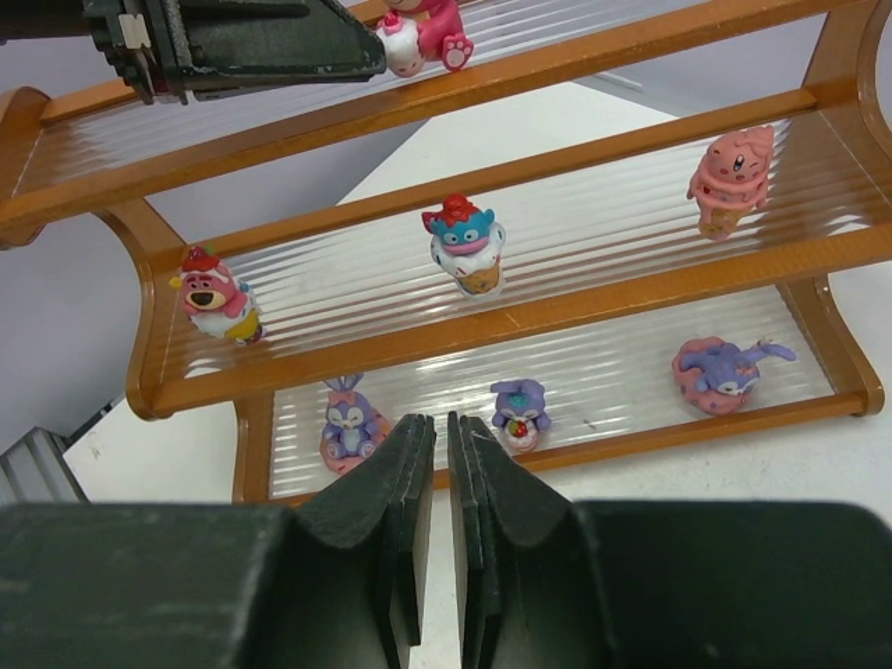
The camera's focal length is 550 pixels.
[request] How far to the side of the end effector does the purple bunny near (x=351, y=425) lie? (Unit: m)
[reply] 0.070 metres left
[request] How far to the side of the end effector does the pink bear toy near (x=729, y=181) lie? (Unit: m)
[reply] 0.152 metres right
[request] Does the TCP fall short of the purple bunny near (x=351, y=425) after 0.2 metres along its heading?
[reply] No
